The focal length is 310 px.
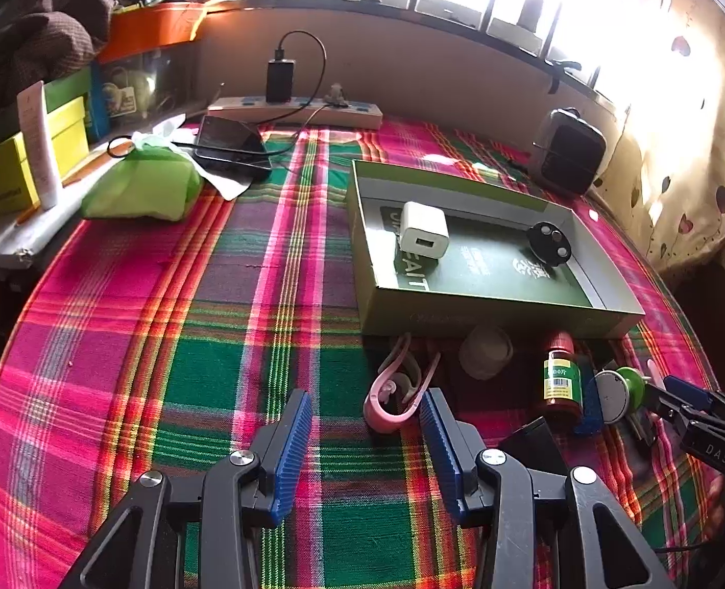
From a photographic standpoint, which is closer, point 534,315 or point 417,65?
point 534,315

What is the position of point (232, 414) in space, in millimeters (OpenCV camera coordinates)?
(-58, 53, 124)

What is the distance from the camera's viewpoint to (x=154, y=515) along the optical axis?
47 mm

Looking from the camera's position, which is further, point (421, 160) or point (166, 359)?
point (421, 160)

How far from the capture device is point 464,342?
0.532 feet

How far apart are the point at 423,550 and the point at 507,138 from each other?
0.687m

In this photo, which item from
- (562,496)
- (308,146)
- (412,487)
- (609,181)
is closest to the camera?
(562,496)

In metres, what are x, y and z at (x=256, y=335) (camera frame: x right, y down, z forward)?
(-0.054, 0.020, 0.154)

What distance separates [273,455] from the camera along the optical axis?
0.077 meters

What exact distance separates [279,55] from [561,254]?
1.451 ft

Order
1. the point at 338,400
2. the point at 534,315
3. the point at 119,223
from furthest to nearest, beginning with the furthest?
the point at 119,223, the point at 534,315, the point at 338,400

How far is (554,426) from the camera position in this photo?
0.431 feet

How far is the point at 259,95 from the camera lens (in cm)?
49.5

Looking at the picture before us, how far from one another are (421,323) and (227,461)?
4.49 inches

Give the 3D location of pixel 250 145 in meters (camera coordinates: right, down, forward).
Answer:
(-0.114, -0.155, 0.283)

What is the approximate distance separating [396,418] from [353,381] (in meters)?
0.033

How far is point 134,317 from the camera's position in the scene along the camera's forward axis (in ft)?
0.474

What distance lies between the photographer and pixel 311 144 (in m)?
0.334

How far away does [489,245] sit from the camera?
247mm

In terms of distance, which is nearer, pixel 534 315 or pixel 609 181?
pixel 534 315

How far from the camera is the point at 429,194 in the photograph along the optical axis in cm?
25.9

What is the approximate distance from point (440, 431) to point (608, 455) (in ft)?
0.487

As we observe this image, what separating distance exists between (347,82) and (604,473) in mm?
644
